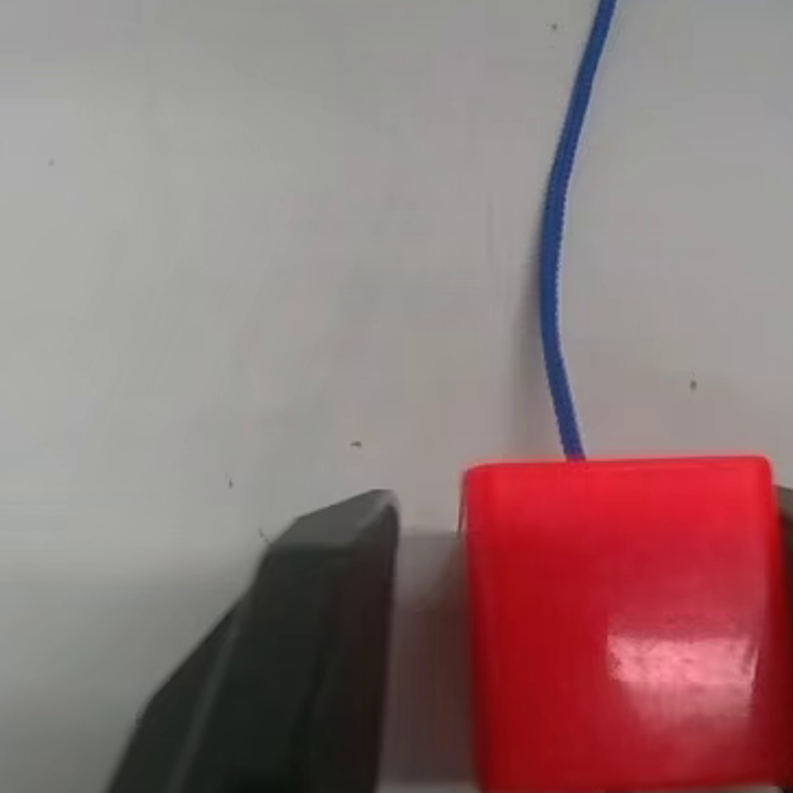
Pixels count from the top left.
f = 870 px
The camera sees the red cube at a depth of 8cm.
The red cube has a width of 3cm.
